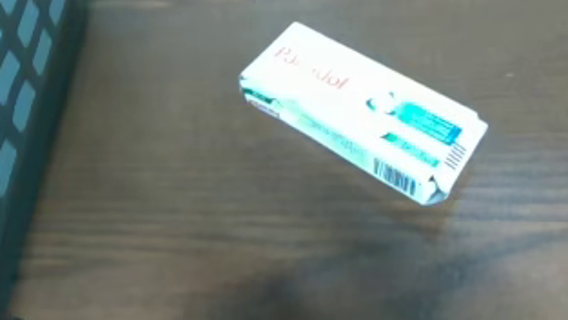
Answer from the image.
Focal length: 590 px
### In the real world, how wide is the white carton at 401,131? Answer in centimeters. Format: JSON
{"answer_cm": 5.2}

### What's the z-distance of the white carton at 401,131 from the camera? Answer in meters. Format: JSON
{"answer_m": 0.300}

